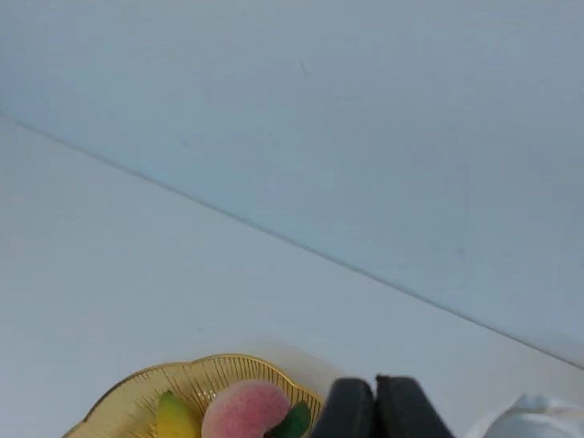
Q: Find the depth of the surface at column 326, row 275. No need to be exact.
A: 0.64 m.
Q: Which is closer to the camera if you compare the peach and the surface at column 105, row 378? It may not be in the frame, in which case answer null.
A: The peach.
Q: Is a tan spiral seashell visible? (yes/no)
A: No.
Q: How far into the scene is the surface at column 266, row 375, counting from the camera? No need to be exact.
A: 0.58 m.
